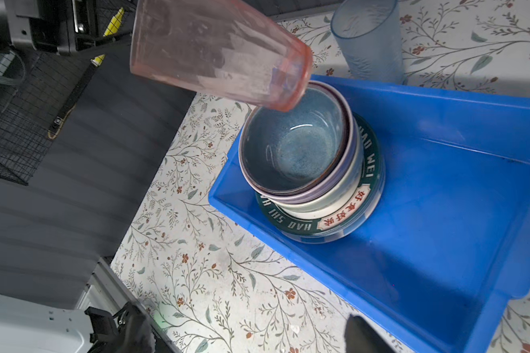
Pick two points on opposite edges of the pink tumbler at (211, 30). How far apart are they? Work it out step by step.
Real size ≈ 14.8 cm
Edge pixels: (136, 9), (312, 60)
Apparent size = √((312 - 136)² + (60 - 9)²) = 183 px
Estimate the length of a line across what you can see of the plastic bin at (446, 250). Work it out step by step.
Real size ≈ 24.0 cm
Edge pixels: (333, 291), (462, 92)
Apparent size = √((462 - 333)² + (291 - 92)²) = 237 px
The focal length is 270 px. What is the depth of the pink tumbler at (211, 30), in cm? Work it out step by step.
Depth = focal length · real size / apparent size = 270 · 14.8 / 183 = 21.8 cm
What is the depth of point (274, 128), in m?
0.399
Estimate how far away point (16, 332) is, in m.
0.331
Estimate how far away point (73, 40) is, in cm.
21.3
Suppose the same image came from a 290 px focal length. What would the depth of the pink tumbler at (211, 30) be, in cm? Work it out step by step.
Depth = focal length · real size / apparent size = 290 · 14.8 / 183 = 23.5 cm
